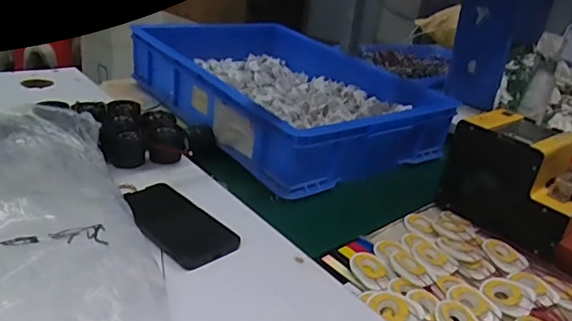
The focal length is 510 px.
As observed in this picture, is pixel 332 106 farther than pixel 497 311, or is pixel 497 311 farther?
pixel 332 106

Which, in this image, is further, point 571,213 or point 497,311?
point 571,213

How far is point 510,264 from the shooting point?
0.660 meters

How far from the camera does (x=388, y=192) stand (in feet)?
3.204

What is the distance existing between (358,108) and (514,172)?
1.395 ft

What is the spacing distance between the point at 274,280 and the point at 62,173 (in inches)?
10.89

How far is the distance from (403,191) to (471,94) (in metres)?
0.380

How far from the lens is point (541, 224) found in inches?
26.14

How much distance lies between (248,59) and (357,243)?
76.6cm

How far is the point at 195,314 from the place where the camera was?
1.580 ft

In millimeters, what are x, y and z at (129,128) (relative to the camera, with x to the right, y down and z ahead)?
(-235, -48, 761)

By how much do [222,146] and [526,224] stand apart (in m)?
0.499

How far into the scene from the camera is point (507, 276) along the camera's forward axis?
0.632 m

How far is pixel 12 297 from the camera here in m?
0.362

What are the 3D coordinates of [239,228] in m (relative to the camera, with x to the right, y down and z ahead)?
(-0.056, 0.082, 0.614)

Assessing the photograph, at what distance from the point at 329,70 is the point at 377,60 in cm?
33.8

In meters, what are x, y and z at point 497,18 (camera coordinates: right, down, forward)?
(0.475, -0.319, 1.143)

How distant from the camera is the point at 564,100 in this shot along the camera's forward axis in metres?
1.236

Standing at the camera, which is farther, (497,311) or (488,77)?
(488,77)

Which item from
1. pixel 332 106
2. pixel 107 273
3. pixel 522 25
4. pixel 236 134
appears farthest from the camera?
pixel 522 25

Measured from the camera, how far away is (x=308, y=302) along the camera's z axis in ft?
1.691

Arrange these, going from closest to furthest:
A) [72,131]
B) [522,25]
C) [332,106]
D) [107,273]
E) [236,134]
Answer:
1. [107,273]
2. [72,131]
3. [236,134]
4. [332,106]
5. [522,25]

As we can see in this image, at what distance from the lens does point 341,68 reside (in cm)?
116.4
